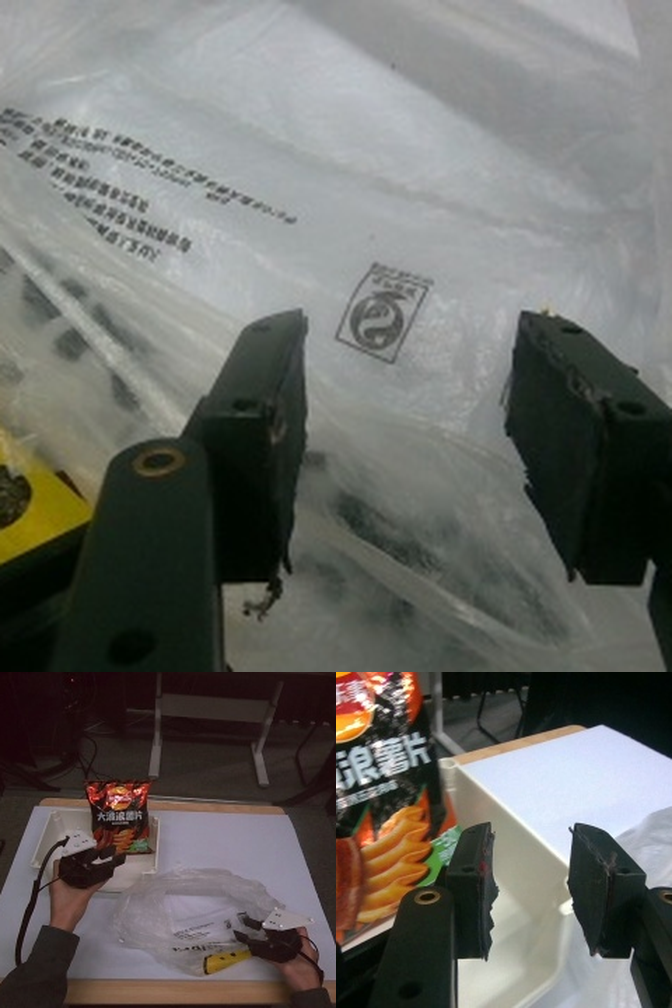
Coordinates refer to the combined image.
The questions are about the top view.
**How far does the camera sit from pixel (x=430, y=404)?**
14.4 cm or so.

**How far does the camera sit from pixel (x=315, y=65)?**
21.9 cm or so.

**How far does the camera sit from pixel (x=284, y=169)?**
18.4 cm or so.

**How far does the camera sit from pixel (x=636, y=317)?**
15.8 cm or so.

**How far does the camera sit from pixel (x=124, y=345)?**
14.7 cm or so.

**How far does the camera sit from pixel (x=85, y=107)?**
19.5 cm or so.

